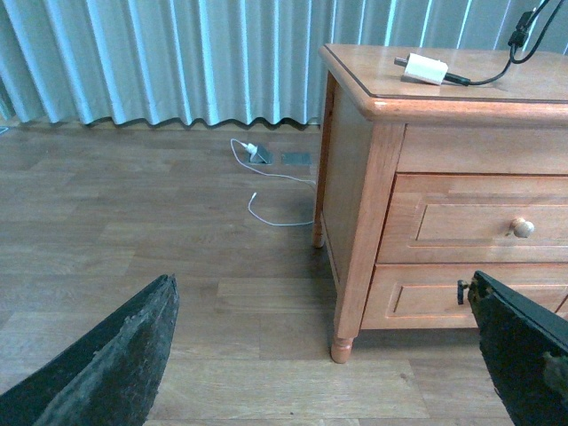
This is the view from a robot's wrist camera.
Q1. is there a wooden floor here
A1. yes

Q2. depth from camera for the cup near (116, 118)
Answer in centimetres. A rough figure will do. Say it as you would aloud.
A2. cup not visible

